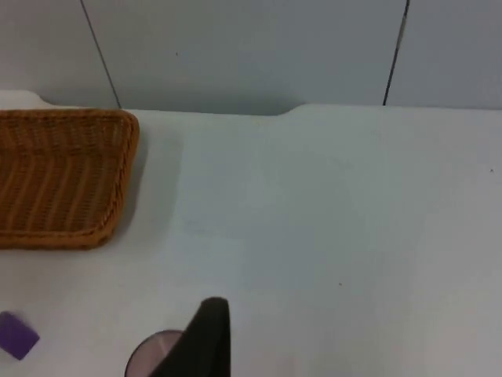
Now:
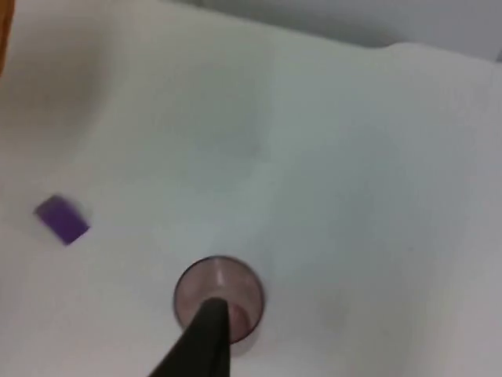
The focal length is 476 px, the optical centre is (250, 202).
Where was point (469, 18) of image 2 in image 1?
[343, 80]
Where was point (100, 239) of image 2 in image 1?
[51, 347]
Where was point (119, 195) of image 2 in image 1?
[64, 300]
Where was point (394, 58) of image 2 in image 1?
[291, 125]
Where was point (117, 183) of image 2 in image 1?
[60, 289]
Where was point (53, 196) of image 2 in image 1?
[0, 316]
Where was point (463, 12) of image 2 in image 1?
[337, 76]
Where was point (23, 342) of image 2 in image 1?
out of view
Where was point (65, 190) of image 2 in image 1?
[10, 307]
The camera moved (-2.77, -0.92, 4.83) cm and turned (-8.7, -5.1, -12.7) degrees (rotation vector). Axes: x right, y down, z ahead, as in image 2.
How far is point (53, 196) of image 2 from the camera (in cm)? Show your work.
Match in image 1: (0, 316)
Lens distortion: small
With the camera's turn undone = (0, 316) rotated by (8.7, 5.1, 12.7) degrees = (45, 190)
Shift in x = 45 − 53 = -8 px, too small to triangulate
Depth by eye ≈ 49.7 cm
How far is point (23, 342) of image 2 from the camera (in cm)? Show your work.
Match in image 1: out of view, so can't triangulate
Depth by eye ≈ 42.8 cm
